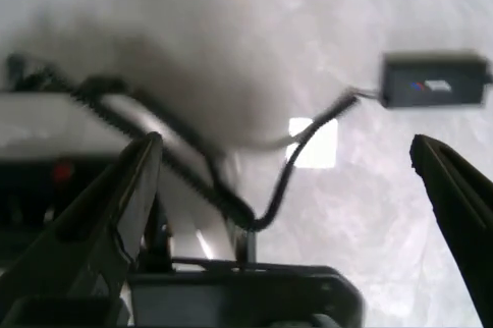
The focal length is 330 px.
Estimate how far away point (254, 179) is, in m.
0.735
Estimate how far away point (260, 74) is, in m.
0.673
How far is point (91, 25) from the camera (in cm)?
65.2
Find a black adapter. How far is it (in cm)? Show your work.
Pixel: (430, 78)
Edge pixels: (382, 80), (489, 77)
Span in the image = √((489 − 382)² + (80 − 77)²) = 107 px
Physical span ≈ 20.8 cm
Distance from the camera = focal length × physical span / span in the image = 330 × 20.8 / 107 = 64.1 cm
